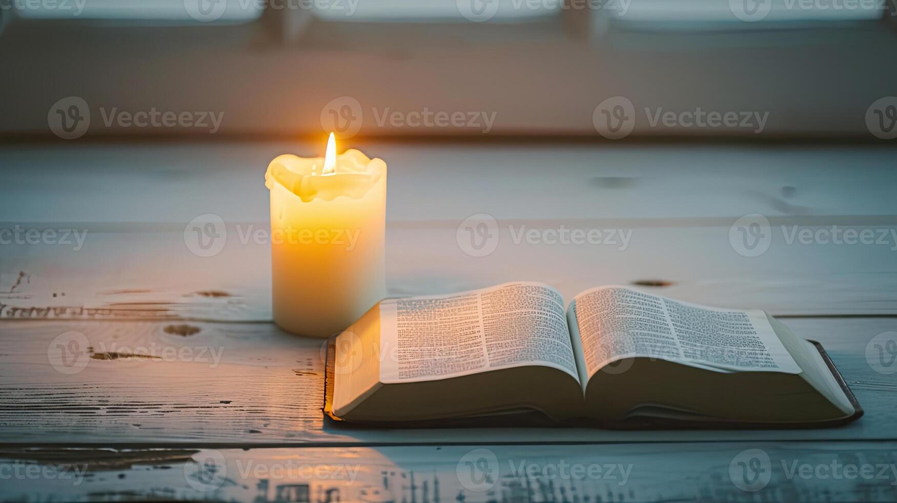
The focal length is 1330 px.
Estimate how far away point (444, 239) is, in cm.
99.3
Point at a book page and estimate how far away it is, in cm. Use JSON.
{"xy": [675, 333], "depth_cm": 74.3}
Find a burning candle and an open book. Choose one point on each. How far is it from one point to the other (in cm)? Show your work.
Burning candle: at (326, 239), depth ≈ 79.5 cm
Open book: at (579, 361), depth ≈ 73.3 cm
Difference across the image ≈ 16.1 cm
Depth difference = 79.5 - 73.3 = 6.2 cm
Straight-line distance = sqrt(difference across the image^2 + depth difference^2) = sqrt(16.1^2 + 6.2^2) = 17.3 cm
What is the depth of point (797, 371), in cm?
71.5
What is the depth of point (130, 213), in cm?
102.7
